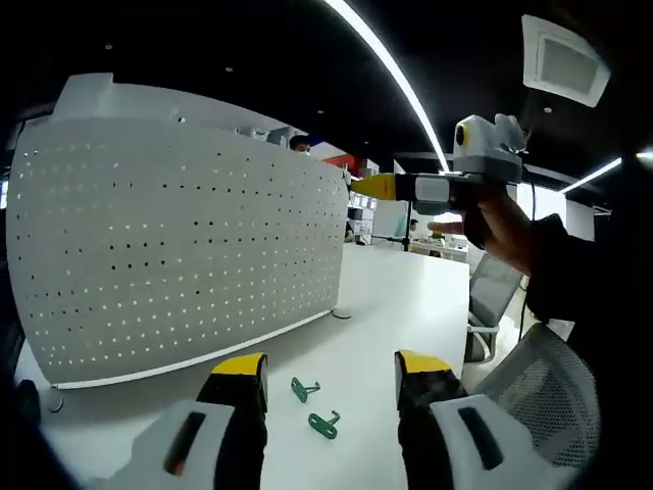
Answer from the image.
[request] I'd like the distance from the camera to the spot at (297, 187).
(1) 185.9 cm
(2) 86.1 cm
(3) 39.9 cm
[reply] 3
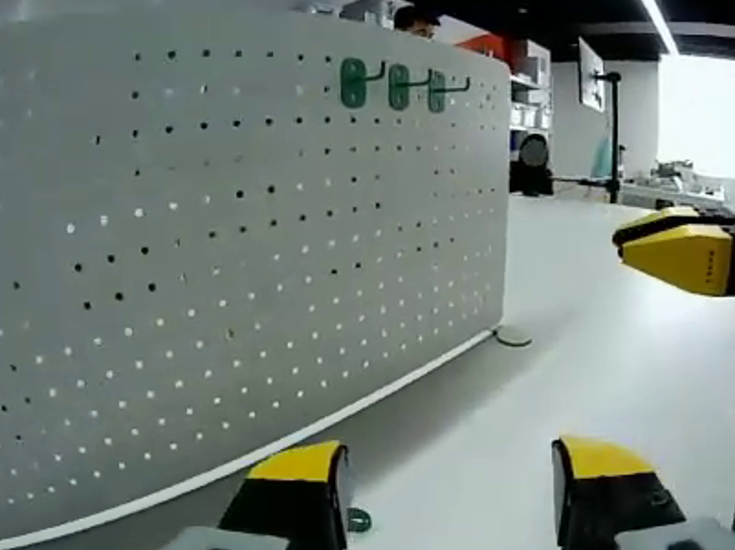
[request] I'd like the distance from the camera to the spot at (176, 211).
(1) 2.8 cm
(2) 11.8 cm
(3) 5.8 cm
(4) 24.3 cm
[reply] 4
